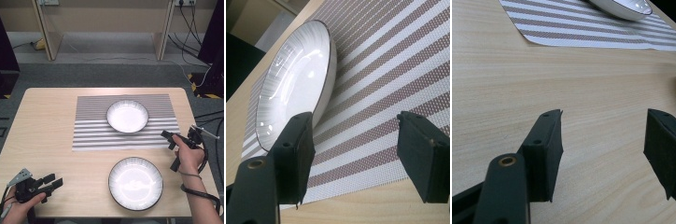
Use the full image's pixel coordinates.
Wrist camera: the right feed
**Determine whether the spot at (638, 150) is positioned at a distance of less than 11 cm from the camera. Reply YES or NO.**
NO

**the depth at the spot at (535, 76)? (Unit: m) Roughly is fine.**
0.18 m

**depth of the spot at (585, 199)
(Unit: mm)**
127 mm

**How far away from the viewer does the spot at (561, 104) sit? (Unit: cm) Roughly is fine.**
17 cm

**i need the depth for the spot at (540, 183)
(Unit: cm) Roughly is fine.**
8 cm

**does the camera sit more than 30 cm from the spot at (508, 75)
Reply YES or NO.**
NO

